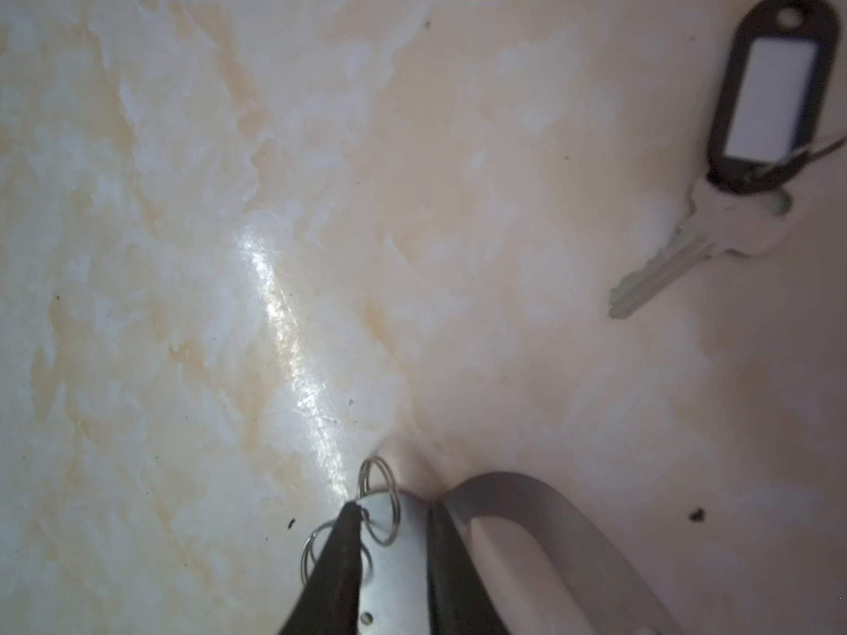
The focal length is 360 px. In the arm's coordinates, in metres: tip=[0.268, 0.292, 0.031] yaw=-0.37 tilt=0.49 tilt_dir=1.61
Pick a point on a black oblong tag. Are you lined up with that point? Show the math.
Black oblong tag: at (787, 34)
Where the gripper would land: (402, 481)
Gap right in the image ≈ 0.101 m
Gap up in the image ≈ 0.119 m
Image right, in the arm's axes = (cos(yaw), sin(yaw)) = (cos(-0.37), sin(-0.37)) = (0.932, -0.362)
Image up, in the arm's axes = (-sin(yaw), cos(yaw)) = (0.362, 0.932)
Move = gap right · image right + gap up · image up = 0.101 · (0.932, -0.362) + 0.119 · (0.362, 0.932) = (0.137, 0.074) m
Target = tip + move = (0.268, 0.292) + (0.137, 0.074) = (0.405, 0.366) m
Length of the move = √(0.137² + 0.074²) = 0.156 m
Lined up (within 0.02 m)? 0.156 ≥ 0.02, so no
